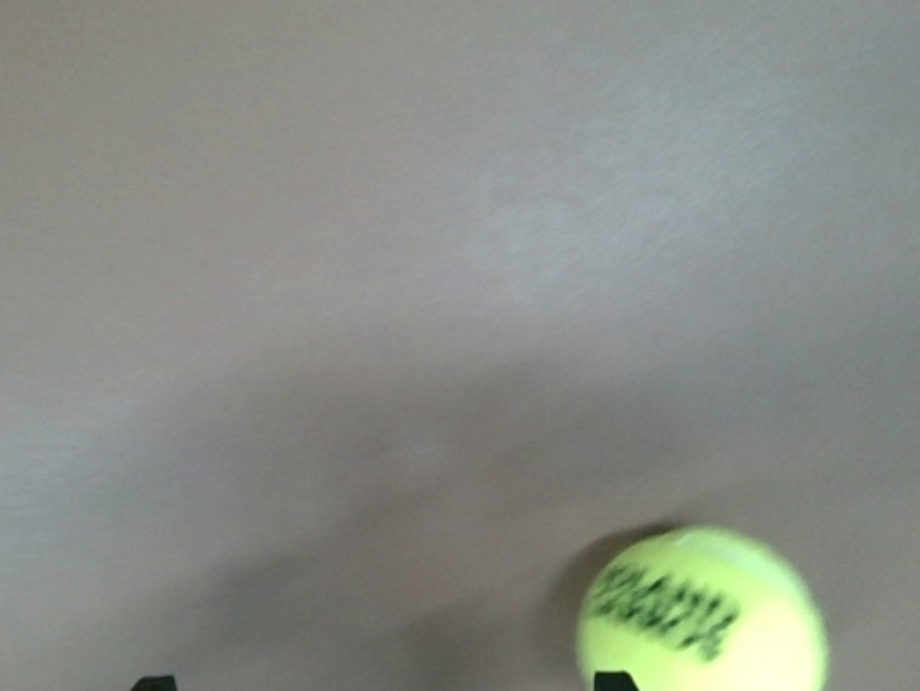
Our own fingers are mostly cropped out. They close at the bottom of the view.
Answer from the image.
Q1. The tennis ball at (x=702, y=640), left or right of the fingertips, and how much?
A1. 0.083 m to the right.

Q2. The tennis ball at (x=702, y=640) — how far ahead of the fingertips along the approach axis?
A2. 0.023 m.

